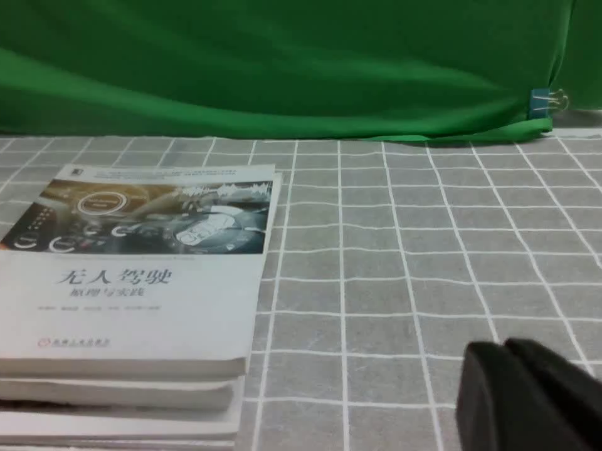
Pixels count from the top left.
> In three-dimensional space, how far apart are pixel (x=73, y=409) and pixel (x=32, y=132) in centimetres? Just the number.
45.4
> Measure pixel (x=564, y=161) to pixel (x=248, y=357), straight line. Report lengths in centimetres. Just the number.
42.0
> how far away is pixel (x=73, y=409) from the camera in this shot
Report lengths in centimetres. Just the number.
31.1
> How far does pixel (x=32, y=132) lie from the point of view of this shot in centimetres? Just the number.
66.7
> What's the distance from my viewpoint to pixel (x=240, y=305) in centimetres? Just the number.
34.4
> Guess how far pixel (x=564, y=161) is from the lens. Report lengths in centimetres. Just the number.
57.6
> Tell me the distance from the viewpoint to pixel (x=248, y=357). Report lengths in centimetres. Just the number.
30.8
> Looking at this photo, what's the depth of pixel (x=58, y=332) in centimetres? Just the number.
32.7
